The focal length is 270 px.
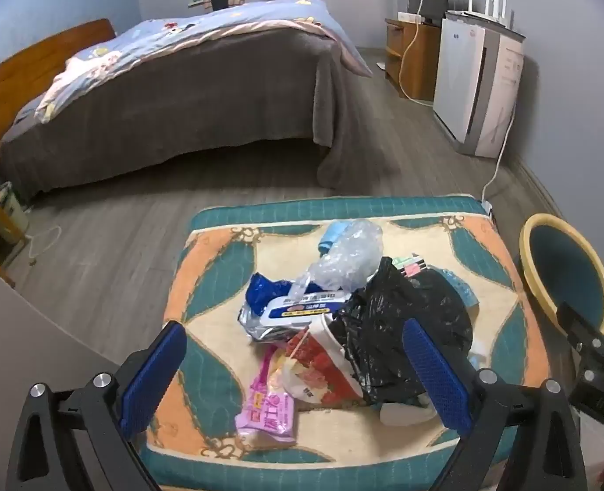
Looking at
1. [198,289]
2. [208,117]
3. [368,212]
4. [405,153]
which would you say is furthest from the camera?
[405,153]

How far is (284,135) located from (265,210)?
1.389ft

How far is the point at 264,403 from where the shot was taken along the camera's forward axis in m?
0.237

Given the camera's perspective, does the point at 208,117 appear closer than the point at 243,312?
No

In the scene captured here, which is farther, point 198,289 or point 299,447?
point 198,289

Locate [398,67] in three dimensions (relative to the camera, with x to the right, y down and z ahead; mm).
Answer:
(593, -1078, 1305)

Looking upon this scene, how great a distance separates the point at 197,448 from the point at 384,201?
0.432m

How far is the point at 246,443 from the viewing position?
22.1cm

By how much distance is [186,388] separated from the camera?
26.0 cm

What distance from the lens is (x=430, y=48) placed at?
1091 mm

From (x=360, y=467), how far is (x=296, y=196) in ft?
2.383

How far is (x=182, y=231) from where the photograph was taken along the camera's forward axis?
2.472 ft

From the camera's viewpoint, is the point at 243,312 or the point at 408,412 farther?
the point at 243,312

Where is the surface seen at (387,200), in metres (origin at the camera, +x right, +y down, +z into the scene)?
(0.139, -0.073, 0.419)

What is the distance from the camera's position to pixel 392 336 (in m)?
0.213

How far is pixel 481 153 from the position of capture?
36.82 inches

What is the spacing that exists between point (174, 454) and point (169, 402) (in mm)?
66

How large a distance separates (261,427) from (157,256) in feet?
2.069

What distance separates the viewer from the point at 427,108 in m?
1.283

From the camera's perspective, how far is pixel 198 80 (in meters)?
0.648

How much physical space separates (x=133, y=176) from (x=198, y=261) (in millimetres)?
911

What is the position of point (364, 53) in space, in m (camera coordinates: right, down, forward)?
(0.715, -2.148, 2.405)

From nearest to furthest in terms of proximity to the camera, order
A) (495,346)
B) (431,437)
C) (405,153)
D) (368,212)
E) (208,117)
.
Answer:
(431,437) → (495,346) → (368,212) → (208,117) → (405,153)
